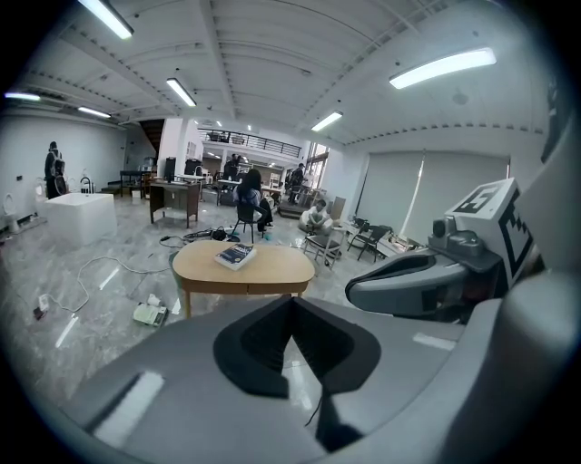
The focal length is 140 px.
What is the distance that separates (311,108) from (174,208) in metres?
3.659

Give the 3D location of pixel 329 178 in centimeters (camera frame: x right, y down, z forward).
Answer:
(163.4, -207.0, 524.1)

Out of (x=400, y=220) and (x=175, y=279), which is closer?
(x=175, y=279)

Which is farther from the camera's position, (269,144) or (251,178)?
(269,144)

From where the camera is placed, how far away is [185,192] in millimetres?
2041

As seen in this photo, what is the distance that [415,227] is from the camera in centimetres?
233.3

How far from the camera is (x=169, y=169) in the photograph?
338.5 centimetres

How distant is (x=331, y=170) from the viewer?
5.130 m

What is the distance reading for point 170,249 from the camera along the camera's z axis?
57.13 inches

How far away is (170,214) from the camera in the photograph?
247.1 centimetres

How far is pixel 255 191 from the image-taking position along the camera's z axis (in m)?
1.837

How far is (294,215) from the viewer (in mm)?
4473

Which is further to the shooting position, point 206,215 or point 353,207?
point 353,207

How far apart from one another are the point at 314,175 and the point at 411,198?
389.0cm

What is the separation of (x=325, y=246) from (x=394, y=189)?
8.977 feet

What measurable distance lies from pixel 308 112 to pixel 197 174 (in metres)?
3.729

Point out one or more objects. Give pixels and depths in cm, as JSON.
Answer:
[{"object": "drawer", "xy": [270, 289], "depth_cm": 83.5}]

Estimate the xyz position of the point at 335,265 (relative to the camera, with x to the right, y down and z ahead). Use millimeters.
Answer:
(735, 564, 2101)
